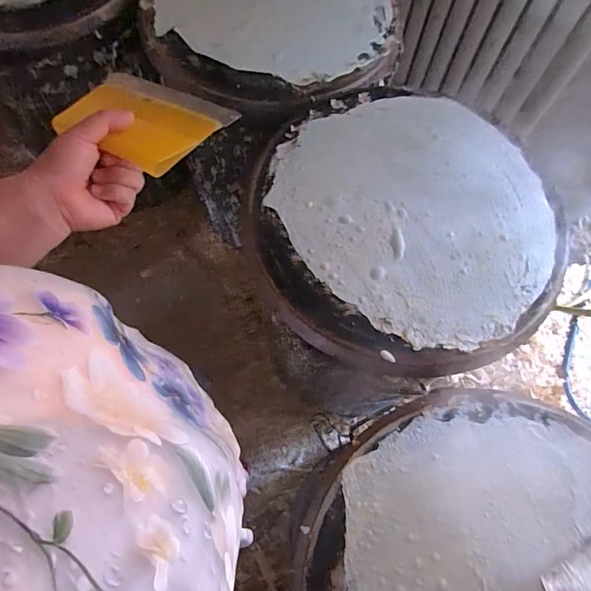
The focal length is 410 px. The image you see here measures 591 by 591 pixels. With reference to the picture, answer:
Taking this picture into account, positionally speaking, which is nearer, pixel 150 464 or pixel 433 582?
pixel 150 464

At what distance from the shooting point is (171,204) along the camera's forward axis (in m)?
1.454

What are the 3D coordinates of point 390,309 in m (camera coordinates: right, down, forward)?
(0.156, 0.025, 0.674)

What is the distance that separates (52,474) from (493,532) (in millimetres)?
584

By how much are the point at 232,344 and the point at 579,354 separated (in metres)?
1.174

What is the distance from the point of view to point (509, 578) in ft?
1.681

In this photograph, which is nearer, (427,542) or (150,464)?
(150,464)

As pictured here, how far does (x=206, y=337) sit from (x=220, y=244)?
330 millimetres

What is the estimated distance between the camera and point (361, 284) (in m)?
0.689

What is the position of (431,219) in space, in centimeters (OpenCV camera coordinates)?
(23.6, -12.8, 72.4)

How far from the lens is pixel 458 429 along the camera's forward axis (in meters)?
0.604

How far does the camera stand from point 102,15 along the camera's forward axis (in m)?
0.981

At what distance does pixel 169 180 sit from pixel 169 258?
273mm

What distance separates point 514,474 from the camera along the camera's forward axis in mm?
574

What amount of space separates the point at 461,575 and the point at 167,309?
123.2 cm

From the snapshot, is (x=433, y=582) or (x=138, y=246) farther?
(x=138, y=246)

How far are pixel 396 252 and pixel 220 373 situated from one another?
0.857 metres

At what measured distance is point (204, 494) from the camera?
259 mm

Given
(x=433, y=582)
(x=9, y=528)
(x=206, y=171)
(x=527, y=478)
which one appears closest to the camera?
(x=9, y=528)

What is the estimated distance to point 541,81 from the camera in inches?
44.75

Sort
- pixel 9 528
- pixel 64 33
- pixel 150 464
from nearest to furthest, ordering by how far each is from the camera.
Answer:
pixel 9 528 → pixel 150 464 → pixel 64 33

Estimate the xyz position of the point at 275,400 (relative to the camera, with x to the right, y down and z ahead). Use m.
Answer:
(-0.067, 0.348, 1.318)

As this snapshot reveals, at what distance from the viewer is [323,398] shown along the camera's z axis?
4.226 feet
